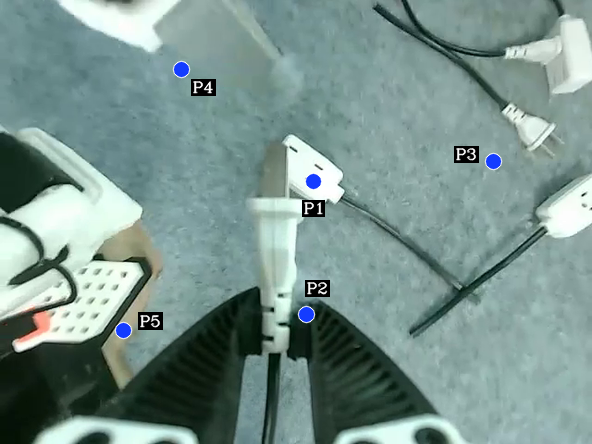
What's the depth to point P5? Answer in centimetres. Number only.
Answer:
28.3
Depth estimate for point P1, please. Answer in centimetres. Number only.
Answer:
29.0
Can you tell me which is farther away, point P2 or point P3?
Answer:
point P3
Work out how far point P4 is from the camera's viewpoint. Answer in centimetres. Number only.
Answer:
30.4
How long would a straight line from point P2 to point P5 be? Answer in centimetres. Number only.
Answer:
21.1
